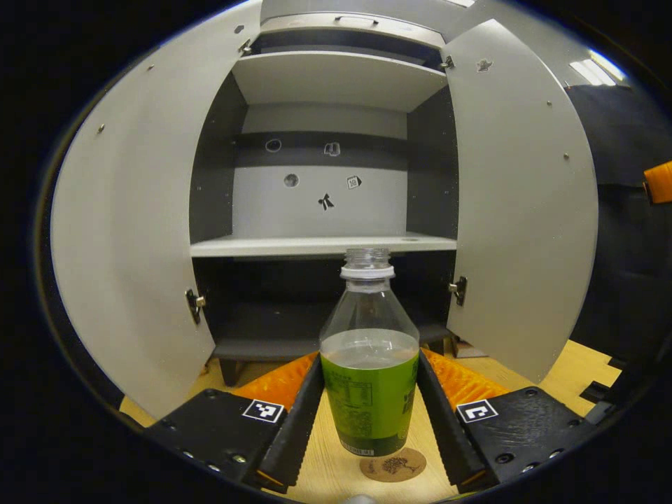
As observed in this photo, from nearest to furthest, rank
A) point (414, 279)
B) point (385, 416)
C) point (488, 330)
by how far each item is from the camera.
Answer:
point (385, 416) → point (488, 330) → point (414, 279)

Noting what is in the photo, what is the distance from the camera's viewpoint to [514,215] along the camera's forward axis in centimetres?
22.8

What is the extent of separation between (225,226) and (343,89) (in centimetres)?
46.8

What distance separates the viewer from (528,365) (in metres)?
0.179

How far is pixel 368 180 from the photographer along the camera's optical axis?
1.867 feet

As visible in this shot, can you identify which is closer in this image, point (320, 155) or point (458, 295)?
point (458, 295)

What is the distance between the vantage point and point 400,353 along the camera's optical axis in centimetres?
10.4

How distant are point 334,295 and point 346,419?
483 mm

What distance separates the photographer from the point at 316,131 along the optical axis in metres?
0.516

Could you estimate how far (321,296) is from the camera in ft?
1.910

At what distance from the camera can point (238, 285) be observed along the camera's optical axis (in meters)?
0.545

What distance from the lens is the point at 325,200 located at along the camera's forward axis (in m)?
0.562

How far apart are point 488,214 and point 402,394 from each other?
0.993 feet

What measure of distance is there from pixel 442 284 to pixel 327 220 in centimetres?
33.0

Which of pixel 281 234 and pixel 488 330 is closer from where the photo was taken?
pixel 488 330

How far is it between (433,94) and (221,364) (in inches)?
31.82

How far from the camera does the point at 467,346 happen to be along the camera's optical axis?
41.5 cm

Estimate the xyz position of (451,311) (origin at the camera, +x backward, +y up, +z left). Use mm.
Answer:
(-367, -126, -209)

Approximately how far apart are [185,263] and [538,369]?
49.8 cm

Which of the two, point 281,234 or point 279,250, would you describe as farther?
point 281,234

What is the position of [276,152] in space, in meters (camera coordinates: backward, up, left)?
(-0.512, 0.284, 0.161)

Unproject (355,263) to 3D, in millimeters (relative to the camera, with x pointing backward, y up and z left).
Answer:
(-118, -7, -10)

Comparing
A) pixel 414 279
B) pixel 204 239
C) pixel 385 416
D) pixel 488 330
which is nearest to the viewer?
pixel 385 416
